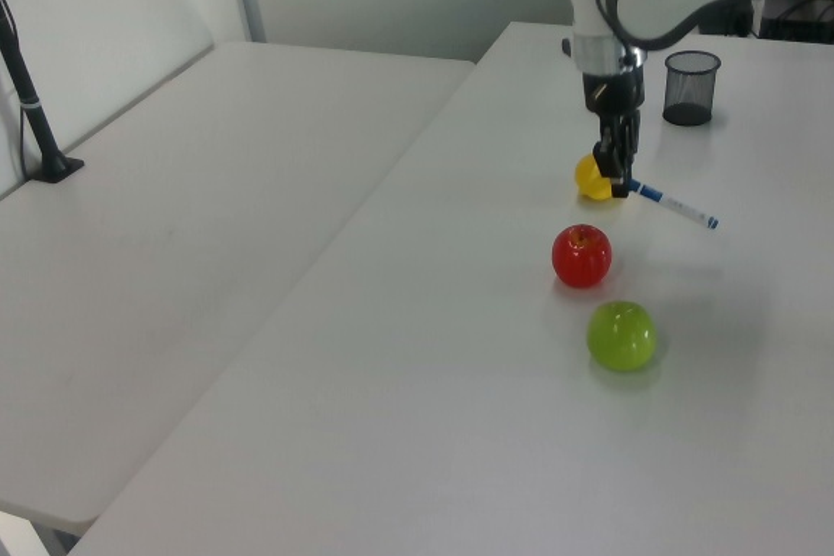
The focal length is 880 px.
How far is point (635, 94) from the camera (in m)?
1.081
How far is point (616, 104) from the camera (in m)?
1.081
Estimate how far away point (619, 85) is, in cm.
106.9
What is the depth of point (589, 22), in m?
1.036
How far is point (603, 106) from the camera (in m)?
1.088
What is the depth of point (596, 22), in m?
1.031
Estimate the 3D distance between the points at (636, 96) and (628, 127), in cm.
4.4
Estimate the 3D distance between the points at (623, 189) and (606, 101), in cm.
13.3
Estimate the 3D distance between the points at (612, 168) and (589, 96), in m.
0.098
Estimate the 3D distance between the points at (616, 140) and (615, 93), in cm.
6.5
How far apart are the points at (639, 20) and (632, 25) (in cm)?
1.0
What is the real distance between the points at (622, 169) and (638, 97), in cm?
9.5
